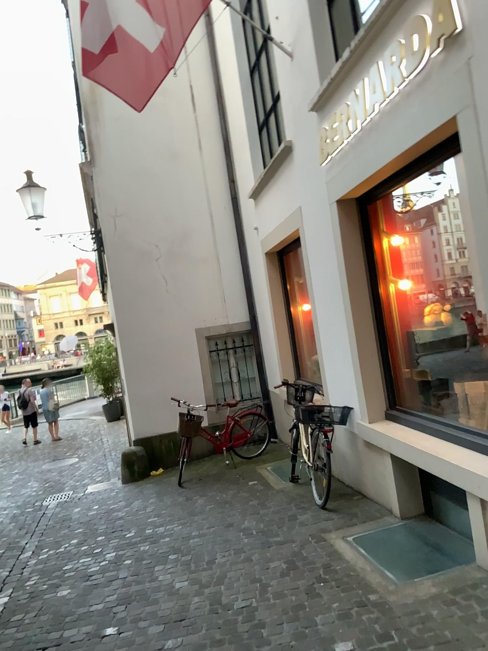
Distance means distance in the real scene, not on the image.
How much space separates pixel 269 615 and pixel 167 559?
1.43 meters

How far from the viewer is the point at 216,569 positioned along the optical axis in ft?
12.6

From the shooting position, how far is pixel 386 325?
473cm

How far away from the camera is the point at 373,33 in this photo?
3.50m

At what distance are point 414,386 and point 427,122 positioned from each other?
2399 millimetres

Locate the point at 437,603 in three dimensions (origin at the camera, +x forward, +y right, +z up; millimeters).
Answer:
(2848, 1020, -1492)

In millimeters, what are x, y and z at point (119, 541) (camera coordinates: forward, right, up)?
(4926, -1121, -2027)

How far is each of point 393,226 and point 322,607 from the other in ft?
9.60

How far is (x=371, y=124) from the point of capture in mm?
3682

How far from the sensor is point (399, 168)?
3.65m

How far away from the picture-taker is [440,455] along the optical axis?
3.37 meters

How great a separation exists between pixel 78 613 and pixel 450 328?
11.2ft

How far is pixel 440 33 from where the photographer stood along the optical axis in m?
2.79

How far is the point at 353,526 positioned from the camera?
4.22m

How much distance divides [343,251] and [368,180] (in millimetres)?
842

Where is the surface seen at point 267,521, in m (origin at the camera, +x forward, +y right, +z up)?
(4.73, 0.21, -1.77)

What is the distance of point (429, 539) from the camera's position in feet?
12.1
